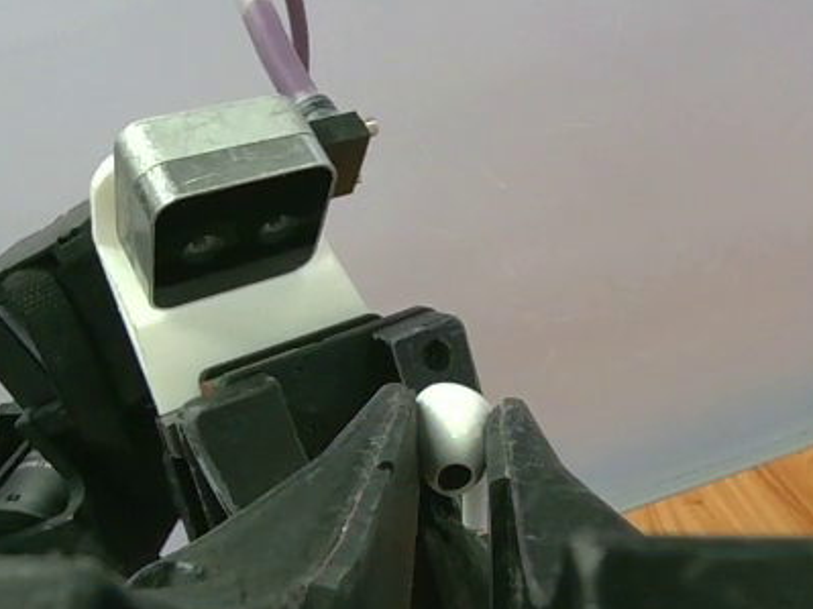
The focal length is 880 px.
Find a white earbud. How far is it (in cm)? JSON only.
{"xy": [451, 408], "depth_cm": 14.3}
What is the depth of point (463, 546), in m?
0.199
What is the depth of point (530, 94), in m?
0.681
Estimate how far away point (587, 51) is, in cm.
67.6
